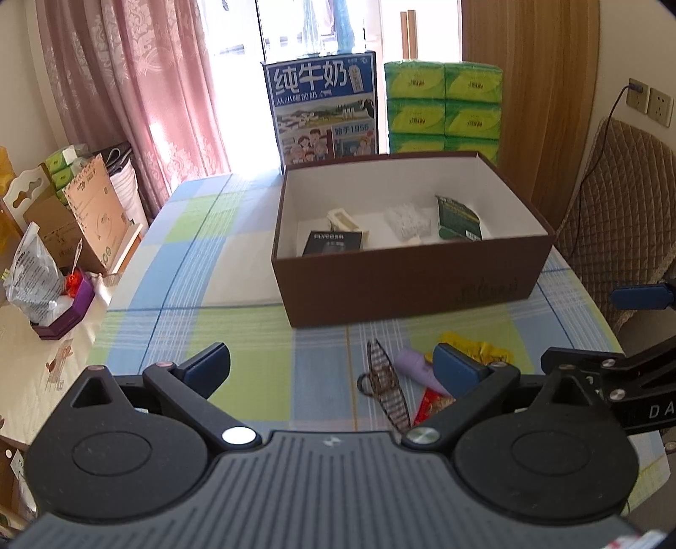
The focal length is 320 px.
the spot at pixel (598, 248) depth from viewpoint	0.68 m
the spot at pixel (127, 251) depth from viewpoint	1.22 m
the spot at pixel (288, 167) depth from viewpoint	0.51 m
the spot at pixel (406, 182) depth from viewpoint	0.53 m
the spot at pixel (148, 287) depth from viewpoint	0.49 m
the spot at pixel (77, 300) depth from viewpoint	0.82 m
